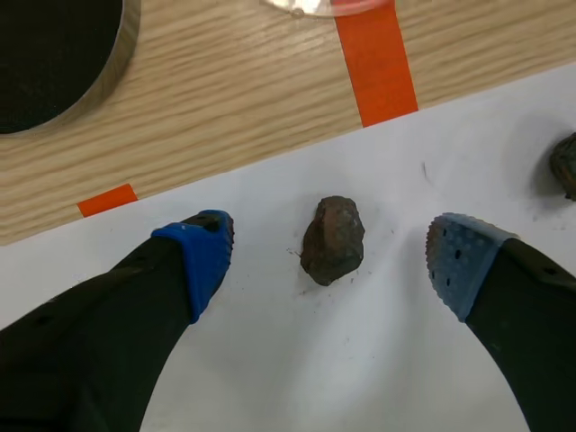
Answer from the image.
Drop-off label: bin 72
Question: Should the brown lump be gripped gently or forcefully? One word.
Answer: Gently

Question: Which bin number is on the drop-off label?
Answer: The label says bin 72.

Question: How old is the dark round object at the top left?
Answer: Can't tell from the photo.

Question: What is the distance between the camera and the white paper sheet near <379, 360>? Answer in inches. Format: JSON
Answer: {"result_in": 5.5}

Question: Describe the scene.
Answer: A gripper with blue-tipped fingers is held over a white surface, with a small brown, rough-looking lump between its fingers. Another dark lump is at the right edge. Beyond the white surface is a wood-grain surface with orange-red strips, a dark round object and part of a clear item.

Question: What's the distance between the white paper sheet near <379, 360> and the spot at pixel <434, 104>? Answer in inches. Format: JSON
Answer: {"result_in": 3.8}

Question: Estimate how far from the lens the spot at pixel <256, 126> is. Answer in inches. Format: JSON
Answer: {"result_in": 4.7}

